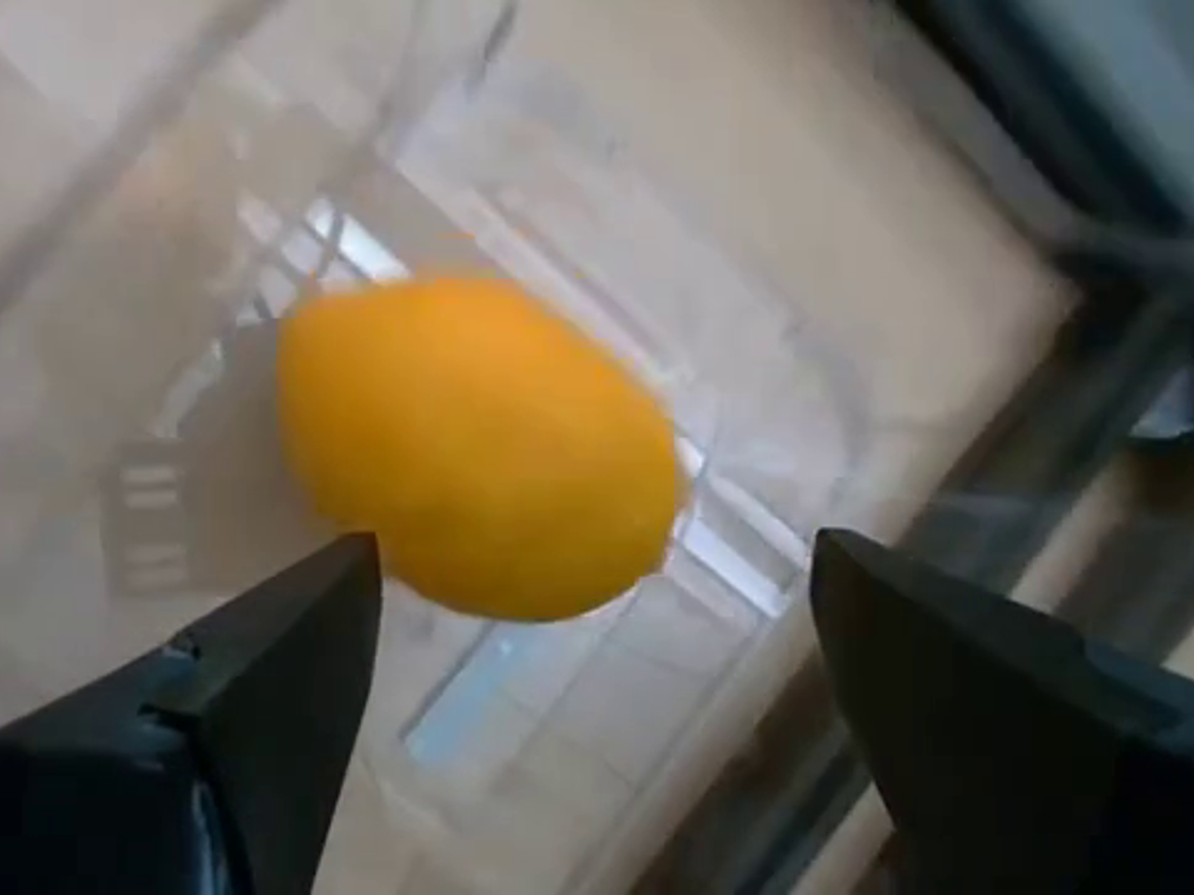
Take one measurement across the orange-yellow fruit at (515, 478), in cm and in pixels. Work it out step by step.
Actual size ≈ 7.3 cm
Edges: (319, 296), (633, 587)
Size in the image = √((633 − 319)² + (587 − 296)²) = 428 px
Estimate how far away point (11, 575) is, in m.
0.159
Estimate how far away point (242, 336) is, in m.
0.168
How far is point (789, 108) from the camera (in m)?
0.195
